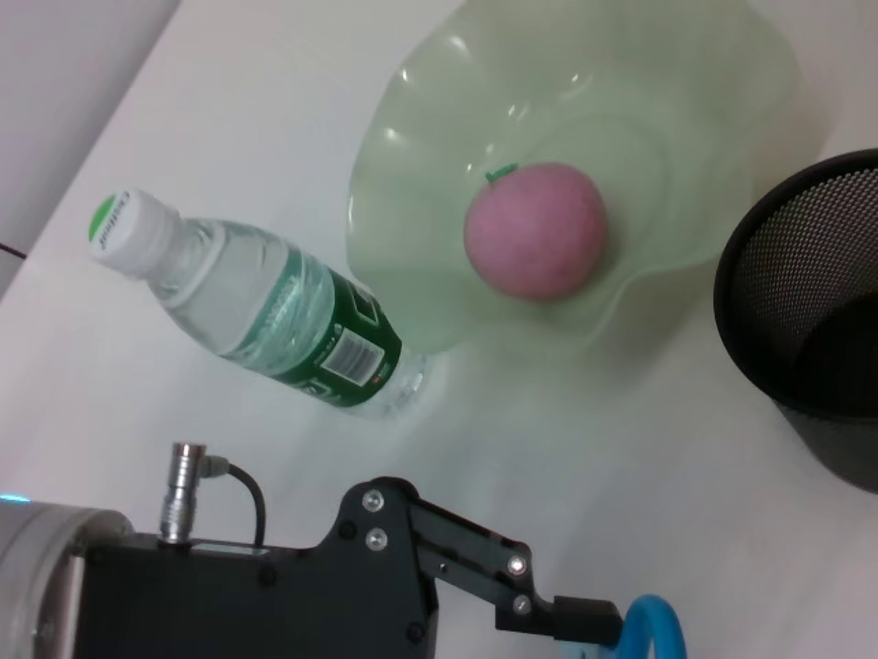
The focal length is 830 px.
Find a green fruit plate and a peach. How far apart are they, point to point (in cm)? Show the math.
Green fruit plate: pixel (659, 83), depth ≈ 40.8 cm
Peach: pixel (535, 228), depth ≈ 36.1 cm
Difference in the image plane ≈ 10.0 cm
Depth difference = 40.8 − 36.1 = 4.7 cm
Straight-line distance = √(difference in the image plane² + depth difference²) = √(10.0² + 4.7²) = 11.0 cm
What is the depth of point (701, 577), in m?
0.322
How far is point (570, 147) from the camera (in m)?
0.434
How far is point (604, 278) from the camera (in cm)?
39.1
